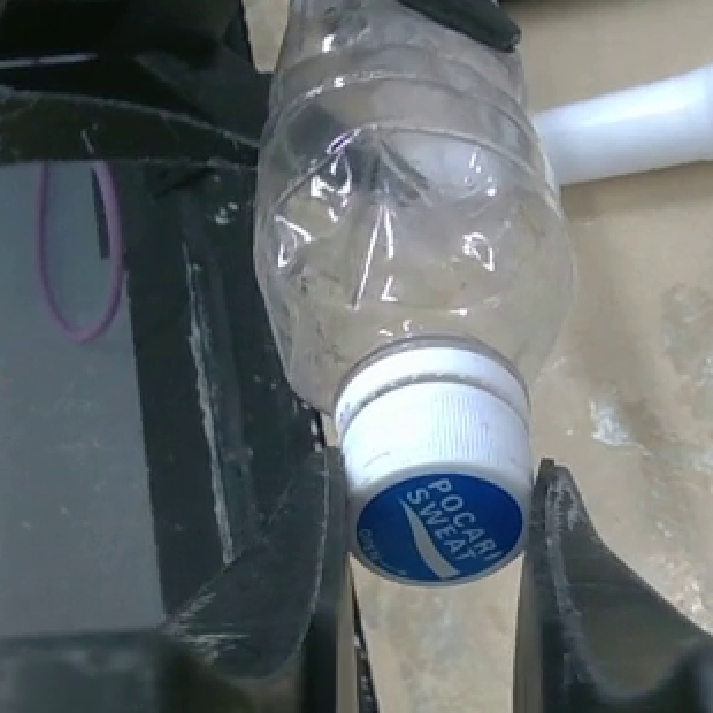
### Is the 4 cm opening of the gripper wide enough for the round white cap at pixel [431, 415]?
yes

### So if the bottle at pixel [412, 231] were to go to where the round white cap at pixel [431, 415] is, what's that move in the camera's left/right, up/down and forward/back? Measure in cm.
right 0.4; down 3.1; back 2.7

